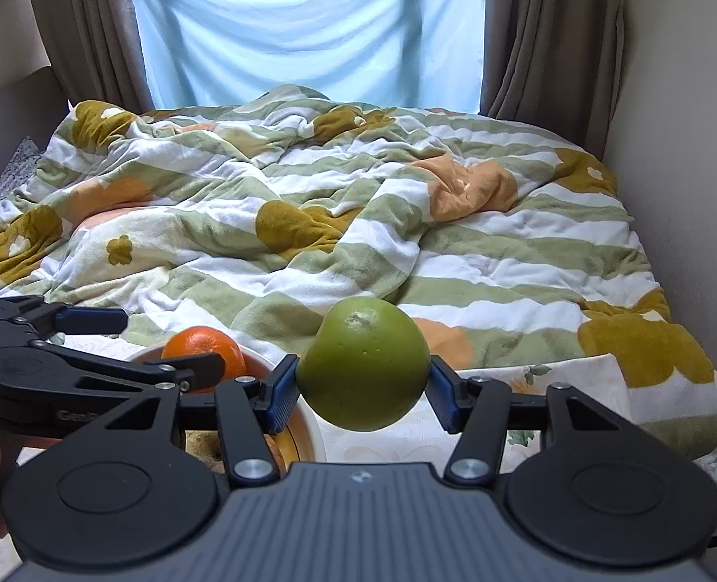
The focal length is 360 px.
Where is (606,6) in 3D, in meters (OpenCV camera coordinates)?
(0.730, -0.824, 0.635)

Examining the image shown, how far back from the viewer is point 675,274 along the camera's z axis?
0.623 meters

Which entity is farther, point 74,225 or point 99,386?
point 74,225

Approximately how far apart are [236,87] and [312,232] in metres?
1.017

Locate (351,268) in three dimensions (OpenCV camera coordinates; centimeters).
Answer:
(-0.9, -3.1, 50.5)

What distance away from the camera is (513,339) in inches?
17.36

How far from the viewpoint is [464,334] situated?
45.7 cm

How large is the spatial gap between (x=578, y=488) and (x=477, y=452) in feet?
0.072

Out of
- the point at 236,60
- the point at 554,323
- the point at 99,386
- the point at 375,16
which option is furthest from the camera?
the point at 236,60

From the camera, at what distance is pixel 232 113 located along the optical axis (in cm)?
98.5

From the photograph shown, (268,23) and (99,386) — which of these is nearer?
(99,386)

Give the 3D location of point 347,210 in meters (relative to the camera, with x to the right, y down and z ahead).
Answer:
(-0.020, -0.153, 0.694)

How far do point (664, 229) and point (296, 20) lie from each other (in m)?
1.307

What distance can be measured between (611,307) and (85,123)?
1.337 metres

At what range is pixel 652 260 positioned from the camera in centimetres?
72.1

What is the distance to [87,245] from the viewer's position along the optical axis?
0.609 m

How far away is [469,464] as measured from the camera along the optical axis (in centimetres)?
6.0

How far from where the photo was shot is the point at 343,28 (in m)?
1.034

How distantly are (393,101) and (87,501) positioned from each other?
140.0cm

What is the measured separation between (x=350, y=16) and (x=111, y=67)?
930mm

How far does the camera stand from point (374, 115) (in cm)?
99.1

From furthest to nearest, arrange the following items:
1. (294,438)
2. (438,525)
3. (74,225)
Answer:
(74,225) → (294,438) → (438,525)

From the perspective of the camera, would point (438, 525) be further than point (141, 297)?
No
